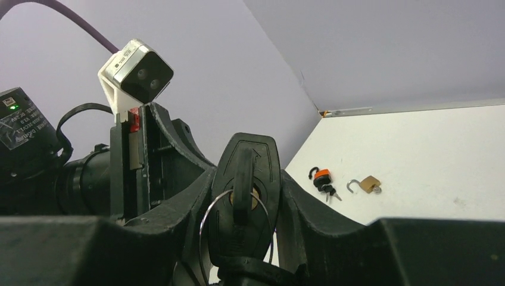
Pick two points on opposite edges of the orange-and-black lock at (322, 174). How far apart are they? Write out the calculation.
Physical span ≈ 5.6 cm
Edges: (313, 183), (328, 169)
Span in the image = √((328 − 313)² + (183 − 169)²) = 21 px
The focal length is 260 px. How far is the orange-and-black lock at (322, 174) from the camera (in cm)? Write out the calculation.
Distance = focal length × physical span ÷ span in the image = 260 × 5.6 ÷ 21 = 69.3 cm
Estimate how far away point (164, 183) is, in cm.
18.5
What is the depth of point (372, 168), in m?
0.614
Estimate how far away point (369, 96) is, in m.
0.792
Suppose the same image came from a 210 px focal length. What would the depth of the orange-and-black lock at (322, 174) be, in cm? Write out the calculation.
Distance = focal length × physical span ÷ span in the image = 210 × 5.6 ÷ 21 = 56.0 cm
